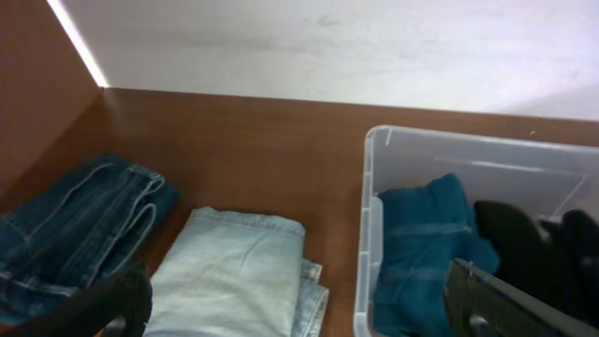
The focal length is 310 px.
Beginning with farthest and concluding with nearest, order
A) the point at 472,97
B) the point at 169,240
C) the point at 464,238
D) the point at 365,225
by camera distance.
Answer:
the point at 472,97
the point at 169,240
the point at 464,238
the point at 365,225

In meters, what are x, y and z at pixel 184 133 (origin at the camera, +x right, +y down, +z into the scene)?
(-0.230, -0.072, 0.602)

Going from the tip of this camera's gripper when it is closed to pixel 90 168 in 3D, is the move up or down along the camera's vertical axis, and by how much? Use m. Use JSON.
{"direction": "up", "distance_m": 0.035}

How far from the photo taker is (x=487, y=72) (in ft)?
1.842

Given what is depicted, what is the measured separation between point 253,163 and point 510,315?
0.499 metres

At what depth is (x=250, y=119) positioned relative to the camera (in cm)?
62.6

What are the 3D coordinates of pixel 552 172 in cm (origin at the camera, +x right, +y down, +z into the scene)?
(33.2, 0.4, 39.6)

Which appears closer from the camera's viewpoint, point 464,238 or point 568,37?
point 464,238

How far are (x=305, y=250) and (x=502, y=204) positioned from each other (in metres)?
0.283

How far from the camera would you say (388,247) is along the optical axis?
0.377 metres

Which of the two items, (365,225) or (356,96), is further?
(356,96)

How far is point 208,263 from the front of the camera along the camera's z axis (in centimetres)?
39.6

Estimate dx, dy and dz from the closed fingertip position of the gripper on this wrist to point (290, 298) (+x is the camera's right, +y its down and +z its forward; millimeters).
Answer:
(-11, 115, 257)

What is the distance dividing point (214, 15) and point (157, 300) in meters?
0.478

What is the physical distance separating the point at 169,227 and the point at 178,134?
0.701ft

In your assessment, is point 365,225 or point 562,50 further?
point 562,50

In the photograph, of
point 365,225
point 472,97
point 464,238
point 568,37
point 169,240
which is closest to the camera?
point 365,225

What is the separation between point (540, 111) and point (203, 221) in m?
0.675

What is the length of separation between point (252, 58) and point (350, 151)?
270 millimetres

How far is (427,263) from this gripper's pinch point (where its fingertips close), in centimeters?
30.3

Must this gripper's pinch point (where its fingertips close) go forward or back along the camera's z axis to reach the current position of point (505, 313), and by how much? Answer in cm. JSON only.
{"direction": "back", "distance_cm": 2.6}

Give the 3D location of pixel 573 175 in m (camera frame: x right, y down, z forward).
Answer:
(0.359, 0.008, 0.396)

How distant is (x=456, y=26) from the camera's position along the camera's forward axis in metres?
0.510

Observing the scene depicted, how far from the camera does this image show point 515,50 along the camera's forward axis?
1.723ft

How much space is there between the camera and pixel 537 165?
0.391 m

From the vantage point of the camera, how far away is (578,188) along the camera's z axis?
1.351ft

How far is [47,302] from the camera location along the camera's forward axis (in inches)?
13.43
